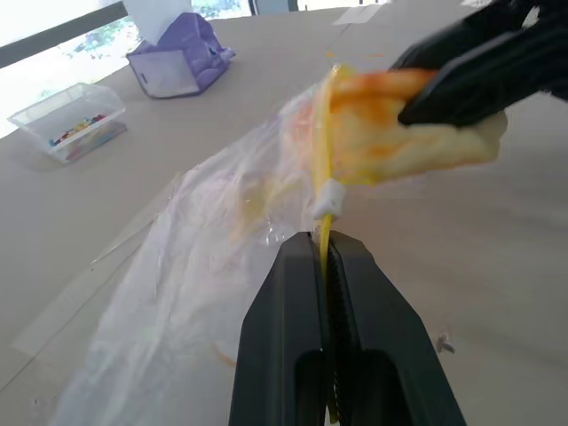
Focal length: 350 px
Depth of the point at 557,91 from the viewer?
14.1 centimetres.
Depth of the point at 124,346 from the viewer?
20.0 centimetres.
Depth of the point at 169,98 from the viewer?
47.6 centimetres.
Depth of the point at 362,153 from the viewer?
14.6 centimetres.
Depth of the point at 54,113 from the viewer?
43.9 centimetres.
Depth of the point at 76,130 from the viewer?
43.1 centimetres.
